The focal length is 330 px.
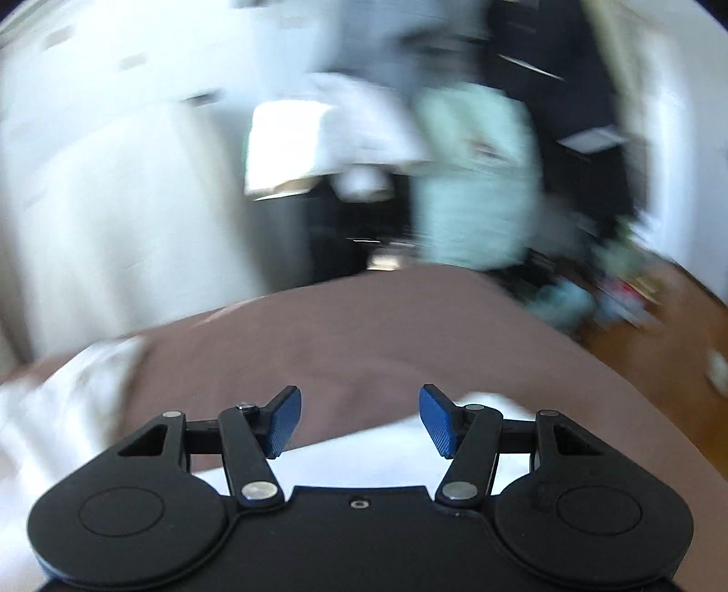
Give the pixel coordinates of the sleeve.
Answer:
[382, 456]

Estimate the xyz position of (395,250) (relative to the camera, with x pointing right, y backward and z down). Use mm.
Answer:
(108, -1038, -195)

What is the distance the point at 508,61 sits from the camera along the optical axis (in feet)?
2.622

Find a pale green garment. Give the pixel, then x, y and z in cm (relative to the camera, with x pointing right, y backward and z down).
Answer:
(473, 182), at (32.6, -89.2, -37.5)

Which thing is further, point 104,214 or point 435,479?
point 104,214

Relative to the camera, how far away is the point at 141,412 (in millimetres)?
398

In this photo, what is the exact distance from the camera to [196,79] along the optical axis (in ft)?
2.895

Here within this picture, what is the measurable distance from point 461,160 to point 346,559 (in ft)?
3.241

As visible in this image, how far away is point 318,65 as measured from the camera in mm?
962

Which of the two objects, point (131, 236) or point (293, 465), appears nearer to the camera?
point (293, 465)

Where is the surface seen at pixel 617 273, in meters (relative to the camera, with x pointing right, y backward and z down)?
(1.351, -1.413, -0.214)

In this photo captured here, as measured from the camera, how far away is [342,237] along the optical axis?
96.8 centimetres

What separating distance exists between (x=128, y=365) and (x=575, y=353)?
708 millimetres

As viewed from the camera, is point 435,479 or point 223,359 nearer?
point 435,479

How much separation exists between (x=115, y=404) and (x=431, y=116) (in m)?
0.981

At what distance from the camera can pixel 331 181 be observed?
829mm

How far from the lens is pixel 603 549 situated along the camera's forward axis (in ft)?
0.110

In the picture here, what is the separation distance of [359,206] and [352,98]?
0.308m
